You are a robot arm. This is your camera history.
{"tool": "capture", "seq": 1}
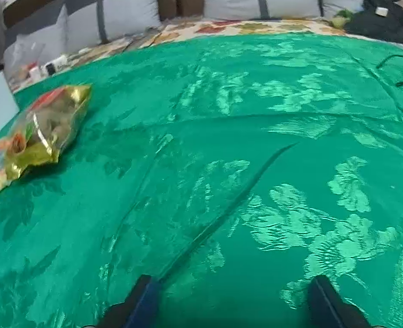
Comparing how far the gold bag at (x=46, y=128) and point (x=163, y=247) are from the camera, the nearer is point (x=163, y=247).
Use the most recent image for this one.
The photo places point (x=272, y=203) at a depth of 15.3 centimetres.
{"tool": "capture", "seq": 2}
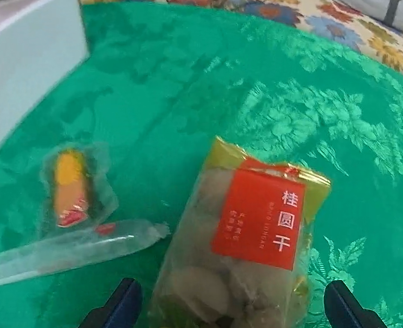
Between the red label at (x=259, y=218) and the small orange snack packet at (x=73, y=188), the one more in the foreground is the red label.
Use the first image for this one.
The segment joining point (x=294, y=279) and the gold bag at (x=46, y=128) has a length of 23.7 centimetres.
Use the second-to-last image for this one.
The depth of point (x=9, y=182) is 23.7 centimetres.
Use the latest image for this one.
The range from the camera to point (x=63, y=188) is 15.4 centimetres.
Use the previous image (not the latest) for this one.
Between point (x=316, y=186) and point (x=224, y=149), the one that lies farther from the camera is point (x=224, y=149).
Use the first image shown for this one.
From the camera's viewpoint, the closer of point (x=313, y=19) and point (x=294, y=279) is point (x=294, y=279).
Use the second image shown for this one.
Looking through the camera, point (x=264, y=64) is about 28.3 centimetres away.
